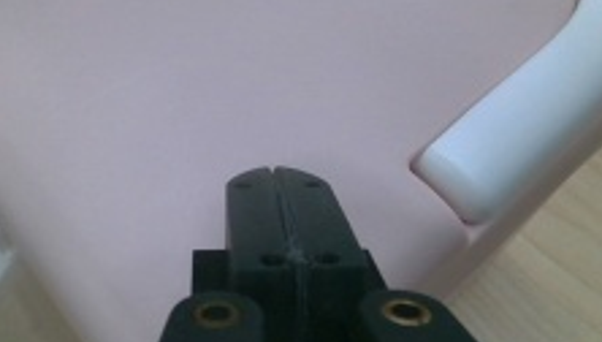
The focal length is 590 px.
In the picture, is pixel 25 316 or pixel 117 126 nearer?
pixel 117 126

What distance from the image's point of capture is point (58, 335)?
0.257 meters

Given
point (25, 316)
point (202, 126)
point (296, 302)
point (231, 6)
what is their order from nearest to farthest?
1. point (296, 302)
2. point (202, 126)
3. point (231, 6)
4. point (25, 316)

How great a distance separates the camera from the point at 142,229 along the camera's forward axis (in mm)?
103

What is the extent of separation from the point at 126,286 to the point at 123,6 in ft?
0.284

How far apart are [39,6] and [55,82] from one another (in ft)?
0.112

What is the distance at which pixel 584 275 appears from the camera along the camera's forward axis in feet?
0.887

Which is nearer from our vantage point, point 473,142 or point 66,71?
point 473,142

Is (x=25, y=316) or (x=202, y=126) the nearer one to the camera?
(x=202, y=126)

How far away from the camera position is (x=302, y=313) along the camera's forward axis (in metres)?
0.078

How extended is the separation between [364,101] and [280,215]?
0.135 ft

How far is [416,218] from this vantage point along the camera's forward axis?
0.101m

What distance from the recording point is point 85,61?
138 mm

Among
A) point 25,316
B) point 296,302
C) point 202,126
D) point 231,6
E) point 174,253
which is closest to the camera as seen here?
point 296,302

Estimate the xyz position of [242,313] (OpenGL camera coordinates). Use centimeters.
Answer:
(-0.7, -1.7, -7.0)

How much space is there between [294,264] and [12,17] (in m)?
0.118

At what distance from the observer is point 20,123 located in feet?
0.404

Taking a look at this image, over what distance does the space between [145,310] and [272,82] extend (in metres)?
0.059

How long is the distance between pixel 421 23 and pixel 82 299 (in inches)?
3.64

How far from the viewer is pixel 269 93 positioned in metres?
0.129

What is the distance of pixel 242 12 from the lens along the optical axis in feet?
0.490

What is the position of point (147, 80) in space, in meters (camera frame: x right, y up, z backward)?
(-0.036, 0.021, -0.134)

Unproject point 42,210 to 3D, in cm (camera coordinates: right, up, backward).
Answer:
(-5.0, -0.7, -10.7)
